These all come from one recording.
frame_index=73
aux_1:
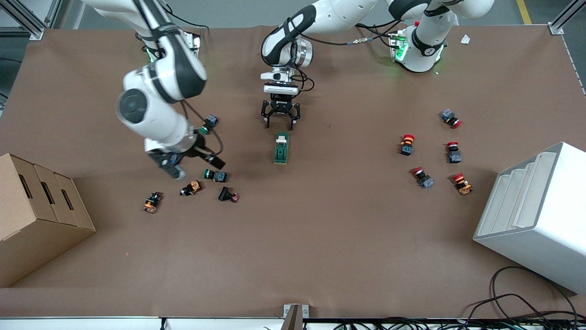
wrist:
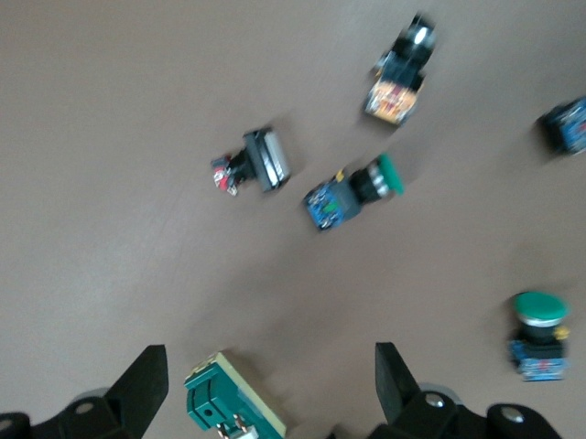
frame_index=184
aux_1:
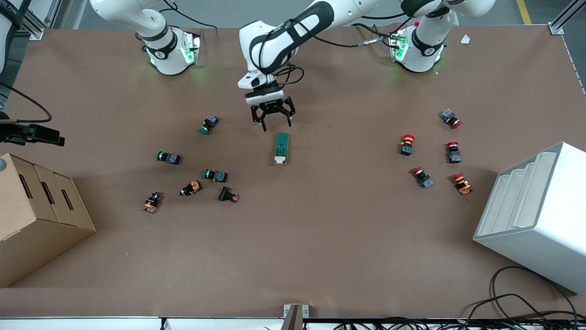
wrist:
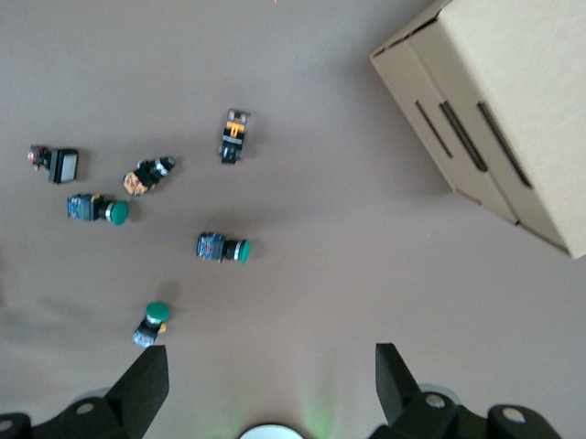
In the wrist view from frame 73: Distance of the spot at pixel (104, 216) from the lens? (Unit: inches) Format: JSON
{"value_in": 13.8}
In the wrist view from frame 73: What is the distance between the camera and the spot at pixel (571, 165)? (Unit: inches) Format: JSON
{"value_in": 11.5}
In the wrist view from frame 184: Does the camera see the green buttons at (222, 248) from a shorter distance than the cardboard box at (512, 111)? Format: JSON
{"value": false}
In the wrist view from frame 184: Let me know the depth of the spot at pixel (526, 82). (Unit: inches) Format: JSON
{"value_in": 10.4}
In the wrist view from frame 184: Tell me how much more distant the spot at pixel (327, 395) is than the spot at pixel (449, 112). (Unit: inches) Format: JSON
{"value_in": 12.7}
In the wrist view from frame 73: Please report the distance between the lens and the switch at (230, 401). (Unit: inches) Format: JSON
{"value_in": 13.8}
